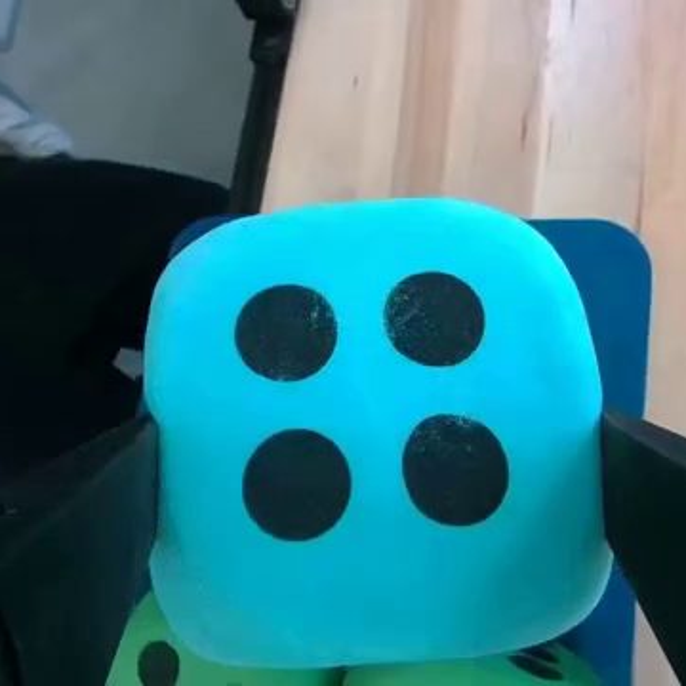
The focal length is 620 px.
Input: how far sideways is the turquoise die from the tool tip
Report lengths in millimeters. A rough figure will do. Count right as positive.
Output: -3
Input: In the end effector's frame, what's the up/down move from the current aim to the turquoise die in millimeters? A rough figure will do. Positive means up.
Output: 14
